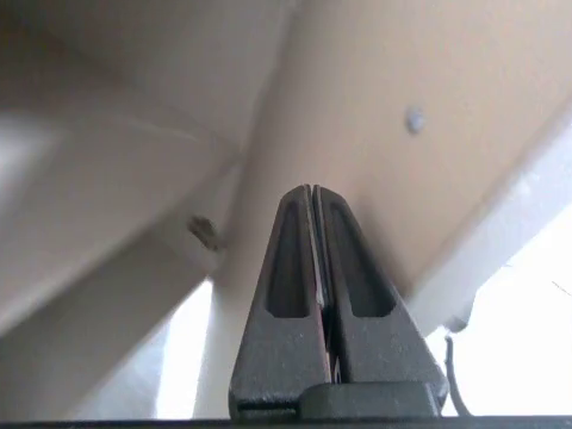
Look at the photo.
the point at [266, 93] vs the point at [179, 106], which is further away the point at [179, 106]
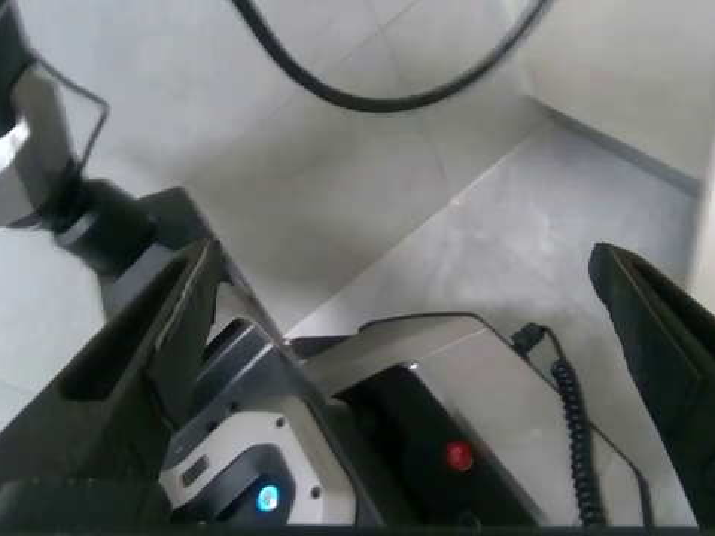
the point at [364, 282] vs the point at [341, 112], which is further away the point at [364, 282]
